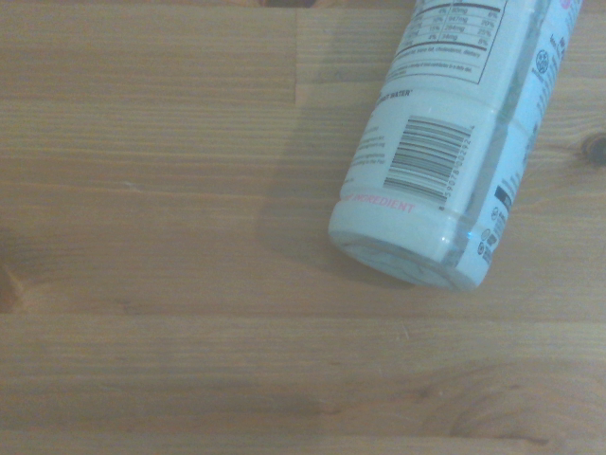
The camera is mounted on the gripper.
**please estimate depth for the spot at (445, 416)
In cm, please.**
21.1 cm.

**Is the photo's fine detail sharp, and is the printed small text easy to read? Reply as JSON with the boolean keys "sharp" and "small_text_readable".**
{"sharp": false, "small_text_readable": false}

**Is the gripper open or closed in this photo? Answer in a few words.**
Can't tell; no gripper is visible.

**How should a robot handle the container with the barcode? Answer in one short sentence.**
Grip it gently around its sides, since it is lying down and could roll.

